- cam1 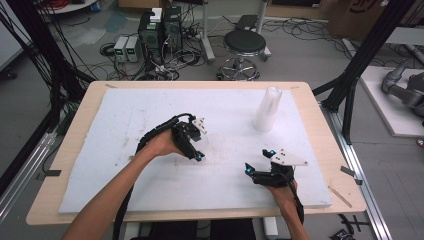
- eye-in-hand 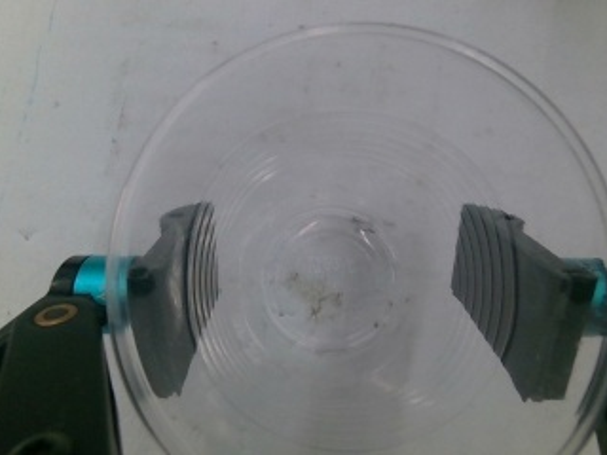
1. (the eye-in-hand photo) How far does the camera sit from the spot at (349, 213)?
around 14.5 centimetres
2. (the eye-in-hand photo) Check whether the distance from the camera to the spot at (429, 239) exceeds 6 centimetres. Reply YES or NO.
YES
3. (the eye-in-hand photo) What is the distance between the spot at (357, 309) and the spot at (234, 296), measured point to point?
around 4.3 centimetres
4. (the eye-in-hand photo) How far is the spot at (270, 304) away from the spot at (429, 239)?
around 6.0 centimetres
